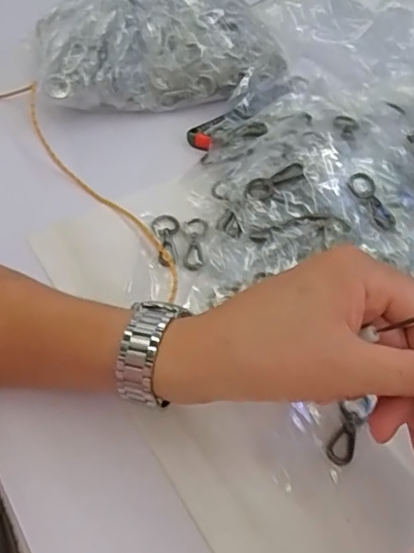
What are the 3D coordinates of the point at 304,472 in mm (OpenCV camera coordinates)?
(59, 119, 341)

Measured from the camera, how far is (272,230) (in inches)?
16.19

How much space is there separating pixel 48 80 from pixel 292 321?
341 mm

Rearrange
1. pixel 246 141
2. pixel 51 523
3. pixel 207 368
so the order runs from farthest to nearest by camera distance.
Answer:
pixel 246 141 → pixel 51 523 → pixel 207 368

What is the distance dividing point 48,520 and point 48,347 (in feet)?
0.36

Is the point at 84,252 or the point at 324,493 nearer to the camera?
the point at 324,493

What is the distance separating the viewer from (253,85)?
1.610 ft

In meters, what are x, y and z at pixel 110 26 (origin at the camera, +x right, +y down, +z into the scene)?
(-0.091, -0.233, 0.481)

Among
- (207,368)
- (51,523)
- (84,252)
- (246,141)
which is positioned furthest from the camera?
(246,141)

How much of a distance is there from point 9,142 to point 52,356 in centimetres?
27.4

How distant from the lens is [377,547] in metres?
0.32

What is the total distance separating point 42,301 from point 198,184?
0.20 m

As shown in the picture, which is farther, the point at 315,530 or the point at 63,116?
the point at 63,116

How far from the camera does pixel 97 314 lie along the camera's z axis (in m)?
0.31

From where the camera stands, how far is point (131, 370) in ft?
0.94

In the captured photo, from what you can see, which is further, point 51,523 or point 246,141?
point 246,141

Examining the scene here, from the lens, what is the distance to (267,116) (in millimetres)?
479

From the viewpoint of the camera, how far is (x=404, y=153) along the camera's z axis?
17.27 inches

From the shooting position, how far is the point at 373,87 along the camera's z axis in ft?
1.68

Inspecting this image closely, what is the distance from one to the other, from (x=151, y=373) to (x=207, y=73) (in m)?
0.34

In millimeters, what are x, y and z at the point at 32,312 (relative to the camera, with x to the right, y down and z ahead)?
(-102, 20, 311)

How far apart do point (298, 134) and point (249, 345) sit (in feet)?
0.82

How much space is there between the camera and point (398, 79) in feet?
1.71
